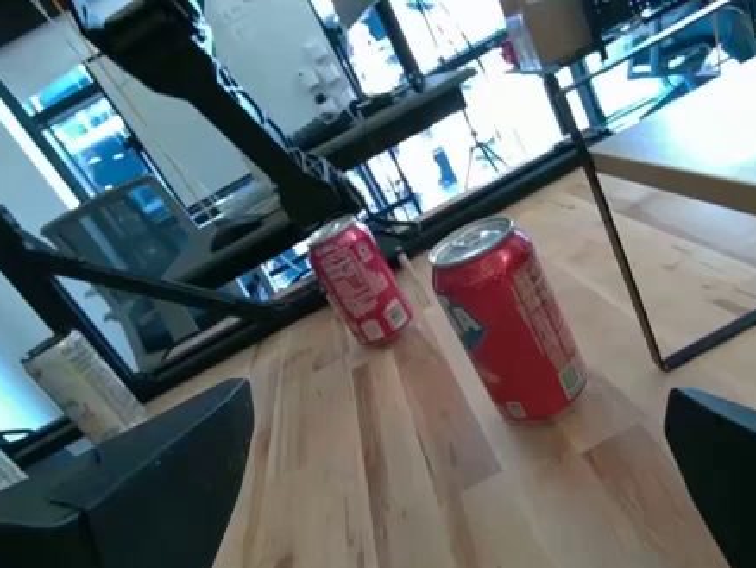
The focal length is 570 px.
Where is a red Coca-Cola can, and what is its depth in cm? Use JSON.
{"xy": [365, 294], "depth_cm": 54.0}
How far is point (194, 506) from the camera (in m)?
0.083
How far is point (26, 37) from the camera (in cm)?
308.2
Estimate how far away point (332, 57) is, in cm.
302.1
